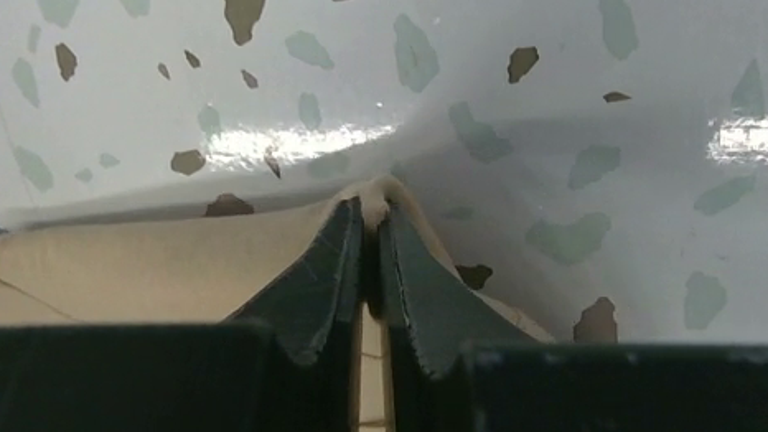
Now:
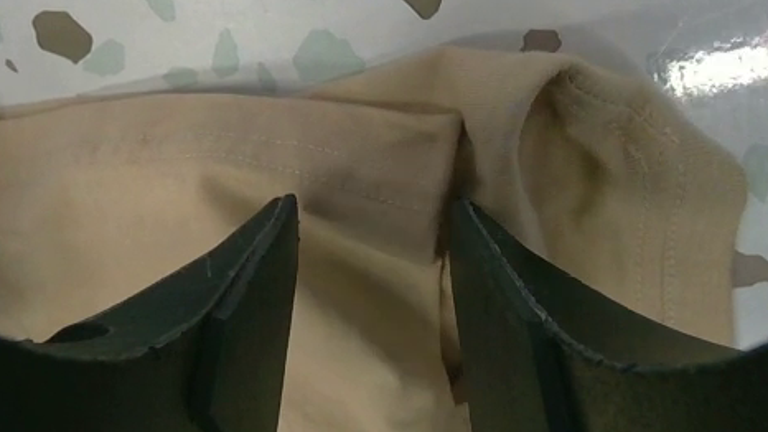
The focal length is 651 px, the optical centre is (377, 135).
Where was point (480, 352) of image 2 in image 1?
on the gripper
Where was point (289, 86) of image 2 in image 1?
hidden
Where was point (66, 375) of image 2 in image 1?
on the gripper
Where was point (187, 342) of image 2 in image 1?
on the gripper
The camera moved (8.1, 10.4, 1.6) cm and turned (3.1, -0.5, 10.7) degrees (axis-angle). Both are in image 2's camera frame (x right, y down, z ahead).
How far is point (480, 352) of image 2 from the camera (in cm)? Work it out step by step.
Same point in image 1: it moves with the camera, so can't triangulate
Estimated depth ≈ 10.9 cm
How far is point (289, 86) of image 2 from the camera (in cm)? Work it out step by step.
Same point in image 1: hidden, so can't triangulate
Estimated depth ≈ 18.1 cm
